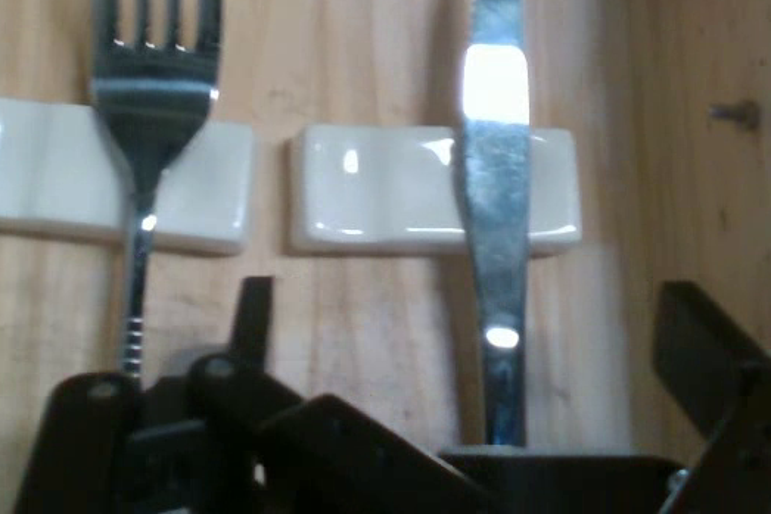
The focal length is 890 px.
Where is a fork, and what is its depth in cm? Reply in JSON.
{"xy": [154, 93], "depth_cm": 22.3}
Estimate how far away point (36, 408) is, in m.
0.225
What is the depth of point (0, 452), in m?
0.222
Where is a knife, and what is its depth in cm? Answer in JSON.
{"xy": [491, 168], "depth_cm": 23.6}
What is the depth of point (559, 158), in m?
0.239
